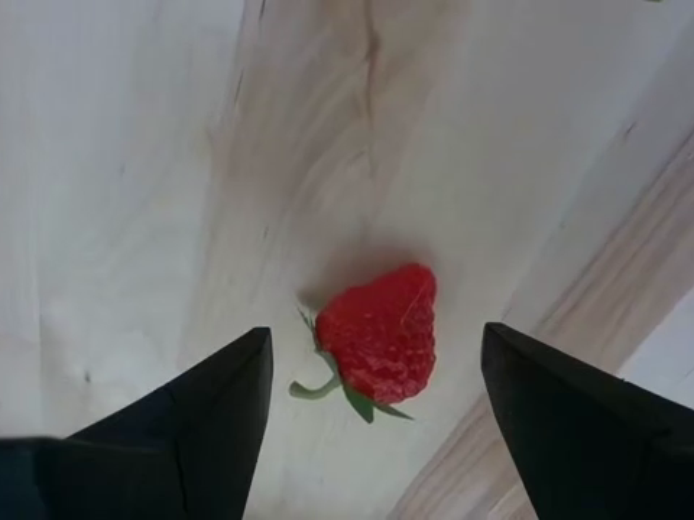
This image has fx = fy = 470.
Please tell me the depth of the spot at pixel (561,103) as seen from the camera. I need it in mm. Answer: The depth is 105 millimetres.
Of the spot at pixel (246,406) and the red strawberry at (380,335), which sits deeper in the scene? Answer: Looks like the red strawberry at (380,335).
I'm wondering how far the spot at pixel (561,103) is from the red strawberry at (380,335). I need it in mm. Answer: I'd say 66 millimetres.
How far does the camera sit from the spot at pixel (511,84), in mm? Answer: 103 millimetres or so.
